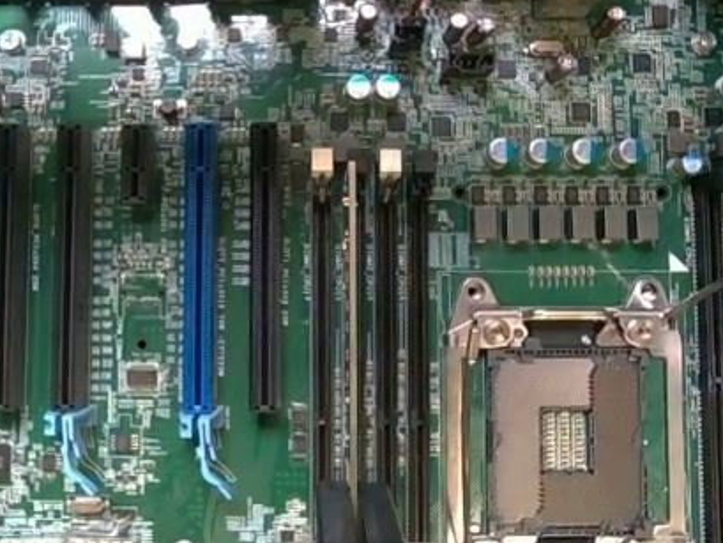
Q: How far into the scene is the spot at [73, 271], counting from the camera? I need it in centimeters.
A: Somewhere near 21.3 centimeters.
